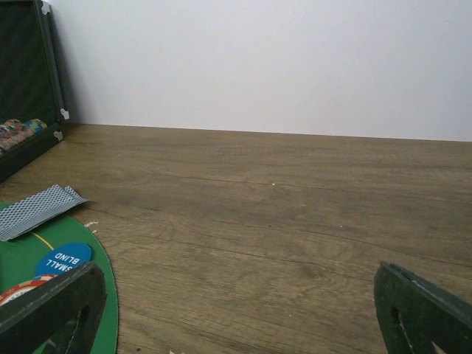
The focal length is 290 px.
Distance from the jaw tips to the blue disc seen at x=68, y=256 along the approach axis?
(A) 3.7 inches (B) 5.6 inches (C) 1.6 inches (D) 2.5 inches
(B)
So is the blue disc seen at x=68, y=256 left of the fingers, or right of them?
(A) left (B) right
(A)
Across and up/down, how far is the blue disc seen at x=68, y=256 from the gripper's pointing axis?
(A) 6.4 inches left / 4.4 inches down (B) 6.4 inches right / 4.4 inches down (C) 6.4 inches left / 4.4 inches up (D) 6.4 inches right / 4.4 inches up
(A)
